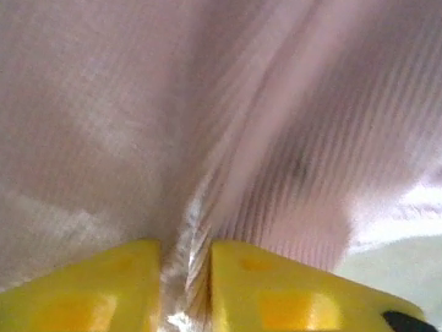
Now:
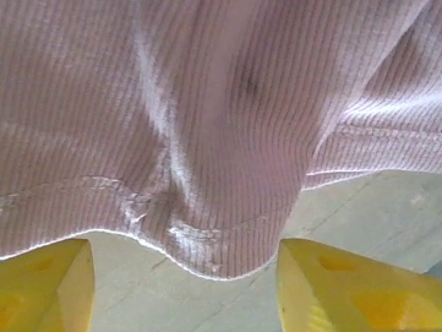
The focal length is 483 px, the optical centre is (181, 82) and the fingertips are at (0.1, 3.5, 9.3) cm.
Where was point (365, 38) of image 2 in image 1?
[441, 124]
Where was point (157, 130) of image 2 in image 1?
[186, 208]
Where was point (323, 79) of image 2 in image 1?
[384, 160]
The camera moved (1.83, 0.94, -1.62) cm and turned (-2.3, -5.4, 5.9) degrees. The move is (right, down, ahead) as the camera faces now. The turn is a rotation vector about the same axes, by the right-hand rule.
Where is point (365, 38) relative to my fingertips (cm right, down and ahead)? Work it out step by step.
Match in image 1: (441, 124)
Lens distortion: small
Corrected for the turn = (441, 124) rotated by (2.3, 5.4, -5.9) degrees = (505, 76)
Shift in x = 505 - 365 = 140 px
Pixels from centre = 505 - 181 = 324 px
Depth = (focal length · move right - pixels from centre · move ahead) / shift = (483 · 1.83 - 324 · (-1.62)) / 140 = (883.89 - (-524.88)) / 140 = 1408.77 / 140 = 10.1 cm
Right of the camera = (x - centre x) · depth / focal length = (365 - 181) · 10.1 / 483 = 3.8 cm
Down from the camera = (y - centre y) · depth / focal length = (38 - 82) · 10.1 / 483 = -0.9 cm
From the fingertips = (right, down, depth) - fingertips = (3.8, -0.9, 10.1) - (0.1, 3.5, 9.3) = (3.7, -4.4, 0.8) cm
Would closing now pinch that exact spot? no
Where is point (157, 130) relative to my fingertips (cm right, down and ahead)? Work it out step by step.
Match in image 1: (186, 208)
Lens distortion: small
Corrected for the turn = (186, 208) rotated by (2.3, 5.4, -5.9) degrees = (243, 185)
Shift in x = 243 - 157 = 86 px
Pixels from centre = 243 - 181 = 62 px
Depth = (focal length · move right - pixels from centre · move ahead) / shift = (483 · 1.83 - 62 · (-1.62)) / 86 = (883.89 - (-100.44)) / 86 = 984.33 / 86 = 11.4 cm
Right of the camera = (x - centre x) · depth / focal length = (157 - 181) · 11.4 / 483 = -0.6 cm
Down from the camera = (y - centre y) · depth / focal length = (130 - 82) · 11.4 / 483 = 1.1 cm
From the fingertips = (right, down, depth) - fingertips = (-0.6, 1.1, 11.4) - (0.1, 3.5, 9.3) = (-0.7, -2.4, 2.1) cm
Would closing now pinch that exact spot? no
